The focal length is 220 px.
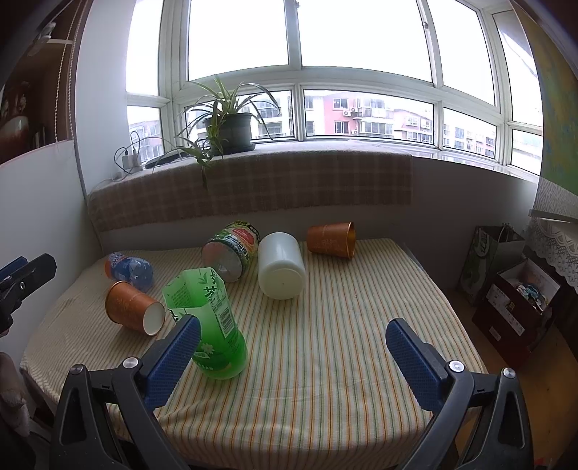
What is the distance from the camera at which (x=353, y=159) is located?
468 millimetres

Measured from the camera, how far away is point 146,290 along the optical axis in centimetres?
35.3

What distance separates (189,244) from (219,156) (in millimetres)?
243

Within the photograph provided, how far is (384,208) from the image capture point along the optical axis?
1.692ft

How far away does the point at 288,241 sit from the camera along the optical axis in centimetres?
36.1

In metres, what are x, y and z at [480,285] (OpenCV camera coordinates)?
(0.610, 0.146, 0.505)

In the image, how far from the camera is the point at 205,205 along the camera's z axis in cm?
51.2

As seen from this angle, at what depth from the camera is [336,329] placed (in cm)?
27.1

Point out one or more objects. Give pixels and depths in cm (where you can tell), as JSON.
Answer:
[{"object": "green-labelled clear bottle", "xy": [231, 251]}, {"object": "bright green plastic bottle", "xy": [207, 318], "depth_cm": 17.1}, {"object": "white plastic jar", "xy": [280, 266], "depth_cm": 30.4}]

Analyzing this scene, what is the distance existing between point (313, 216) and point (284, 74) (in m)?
0.947

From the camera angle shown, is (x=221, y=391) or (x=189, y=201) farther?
(x=189, y=201)

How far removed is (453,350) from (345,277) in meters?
0.220

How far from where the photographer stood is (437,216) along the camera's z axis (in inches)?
20.54

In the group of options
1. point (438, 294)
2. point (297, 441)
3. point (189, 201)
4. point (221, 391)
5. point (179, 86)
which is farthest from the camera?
point (179, 86)

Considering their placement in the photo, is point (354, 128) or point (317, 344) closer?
point (317, 344)

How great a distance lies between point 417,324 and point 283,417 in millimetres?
213

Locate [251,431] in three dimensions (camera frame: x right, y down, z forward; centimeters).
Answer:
(-3.7, 18.6, 14.9)

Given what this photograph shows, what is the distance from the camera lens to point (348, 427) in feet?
0.490
